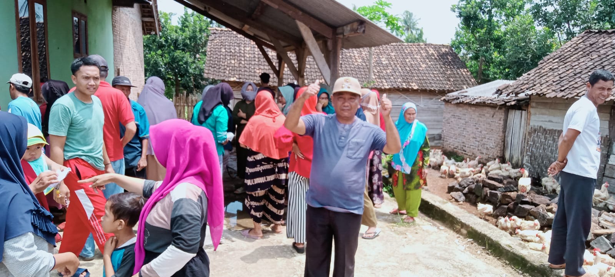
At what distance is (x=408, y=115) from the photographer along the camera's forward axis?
5074mm

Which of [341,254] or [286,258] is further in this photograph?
[286,258]

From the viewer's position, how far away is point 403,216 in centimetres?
545

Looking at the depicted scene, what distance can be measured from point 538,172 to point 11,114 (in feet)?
32.7

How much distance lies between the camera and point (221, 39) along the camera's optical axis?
17141 millimetres

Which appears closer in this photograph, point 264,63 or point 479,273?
point 479,273

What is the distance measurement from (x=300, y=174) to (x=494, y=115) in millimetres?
9368

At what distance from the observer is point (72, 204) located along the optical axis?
3111 millimetres

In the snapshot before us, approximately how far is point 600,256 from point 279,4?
465 centimetres

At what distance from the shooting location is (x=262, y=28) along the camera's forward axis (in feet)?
25.0

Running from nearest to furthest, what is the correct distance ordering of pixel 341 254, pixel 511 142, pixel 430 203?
pixel 341 254 → pixel 430 203 → pixel 511 142

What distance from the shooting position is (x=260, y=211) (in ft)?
14.9

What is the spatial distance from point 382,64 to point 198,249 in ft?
56.6

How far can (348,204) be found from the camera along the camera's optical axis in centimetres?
268

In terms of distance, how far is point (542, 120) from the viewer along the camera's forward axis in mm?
9469

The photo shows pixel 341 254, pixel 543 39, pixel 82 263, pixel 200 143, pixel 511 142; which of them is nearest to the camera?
pixel 200 143

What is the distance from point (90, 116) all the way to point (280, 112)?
6.20 ft

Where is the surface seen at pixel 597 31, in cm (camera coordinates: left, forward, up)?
(-730, 1021, 269)

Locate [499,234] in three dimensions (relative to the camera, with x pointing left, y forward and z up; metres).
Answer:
(-2.15, 4.55, -1.08)

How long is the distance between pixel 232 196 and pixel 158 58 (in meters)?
15.7

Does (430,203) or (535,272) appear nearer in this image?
(535,272)

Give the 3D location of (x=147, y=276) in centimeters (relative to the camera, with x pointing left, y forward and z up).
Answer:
(74, 187, -64)

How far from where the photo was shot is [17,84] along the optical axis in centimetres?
365
